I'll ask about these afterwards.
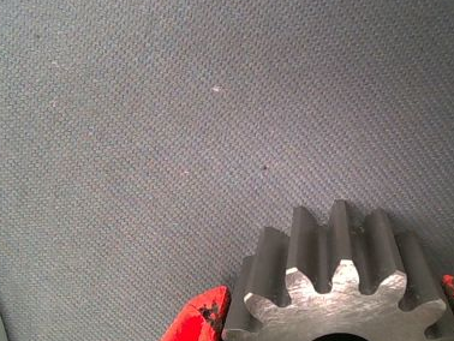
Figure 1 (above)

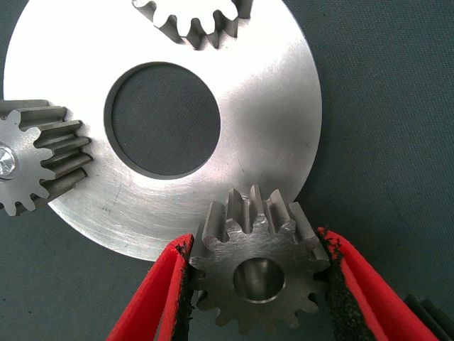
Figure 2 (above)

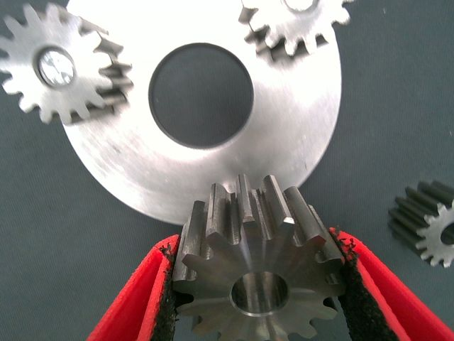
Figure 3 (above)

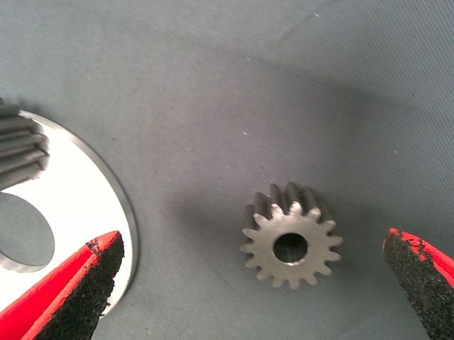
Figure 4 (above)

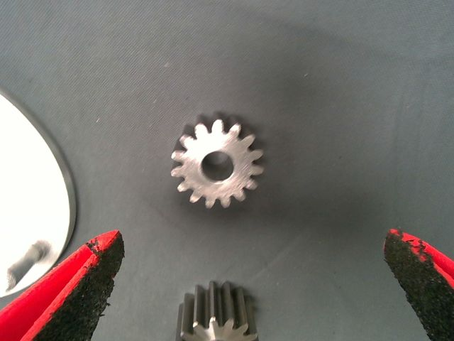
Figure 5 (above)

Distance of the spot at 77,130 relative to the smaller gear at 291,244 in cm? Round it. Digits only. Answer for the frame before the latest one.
12
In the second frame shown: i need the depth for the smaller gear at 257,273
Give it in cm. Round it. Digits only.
8
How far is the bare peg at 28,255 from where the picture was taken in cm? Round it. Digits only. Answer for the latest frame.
14
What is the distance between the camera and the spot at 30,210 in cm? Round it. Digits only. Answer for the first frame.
10
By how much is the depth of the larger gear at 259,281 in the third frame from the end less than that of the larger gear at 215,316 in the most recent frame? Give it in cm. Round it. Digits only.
7
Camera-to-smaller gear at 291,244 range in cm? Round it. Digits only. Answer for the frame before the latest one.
13
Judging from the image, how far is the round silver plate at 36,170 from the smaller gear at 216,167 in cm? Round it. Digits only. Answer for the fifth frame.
9
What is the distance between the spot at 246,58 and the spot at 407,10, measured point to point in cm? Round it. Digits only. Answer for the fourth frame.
6
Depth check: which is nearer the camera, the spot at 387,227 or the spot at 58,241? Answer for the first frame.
spot at 387,227
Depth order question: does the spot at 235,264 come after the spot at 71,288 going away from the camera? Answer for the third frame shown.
no
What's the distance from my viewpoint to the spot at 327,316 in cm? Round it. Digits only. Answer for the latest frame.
20
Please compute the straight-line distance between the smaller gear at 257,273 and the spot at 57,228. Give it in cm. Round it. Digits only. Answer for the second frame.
11
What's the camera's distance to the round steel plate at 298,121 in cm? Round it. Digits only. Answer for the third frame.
14
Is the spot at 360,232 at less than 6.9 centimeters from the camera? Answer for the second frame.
no
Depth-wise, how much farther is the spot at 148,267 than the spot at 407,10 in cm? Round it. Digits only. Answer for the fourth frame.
4
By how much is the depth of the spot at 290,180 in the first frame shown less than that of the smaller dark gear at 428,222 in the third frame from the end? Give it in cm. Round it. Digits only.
6
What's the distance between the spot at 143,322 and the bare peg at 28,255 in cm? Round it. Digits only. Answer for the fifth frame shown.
9
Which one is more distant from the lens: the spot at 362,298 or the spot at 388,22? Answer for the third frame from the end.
spot at 388,22
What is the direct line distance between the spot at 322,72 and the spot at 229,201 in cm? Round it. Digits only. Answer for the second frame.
7
